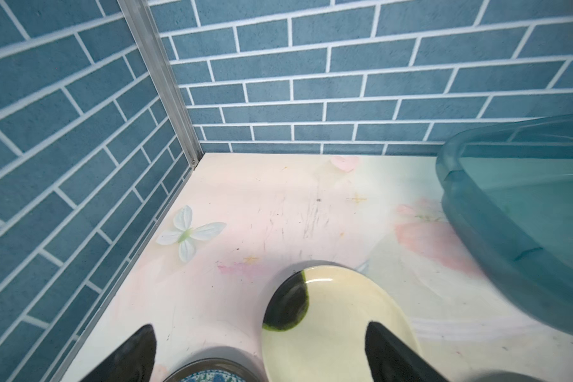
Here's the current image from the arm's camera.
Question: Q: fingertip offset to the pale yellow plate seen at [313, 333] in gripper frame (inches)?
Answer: 2.3 inches right; 5.5 inches down; 3.5 inches forward.

